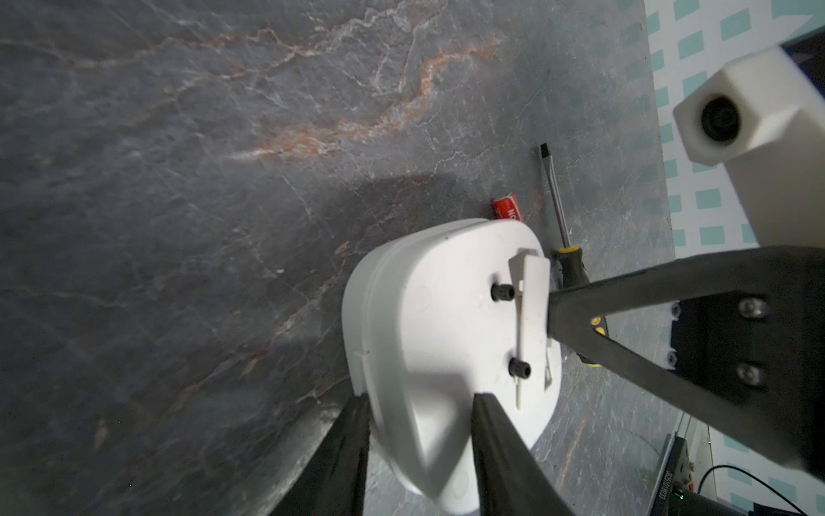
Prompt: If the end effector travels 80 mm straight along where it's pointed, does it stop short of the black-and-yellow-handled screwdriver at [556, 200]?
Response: Yes.

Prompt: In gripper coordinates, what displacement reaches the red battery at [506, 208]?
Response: 53 mm right / 32 mm up / 98 mm forward.

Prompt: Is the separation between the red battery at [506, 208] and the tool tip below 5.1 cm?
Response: No.

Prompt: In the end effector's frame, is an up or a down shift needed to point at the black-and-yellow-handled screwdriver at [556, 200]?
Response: Up.

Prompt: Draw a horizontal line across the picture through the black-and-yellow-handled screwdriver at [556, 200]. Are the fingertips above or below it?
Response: Below.

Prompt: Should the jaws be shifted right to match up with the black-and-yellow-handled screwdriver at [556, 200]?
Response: Yes.

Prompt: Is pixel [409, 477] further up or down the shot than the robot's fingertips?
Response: Down.

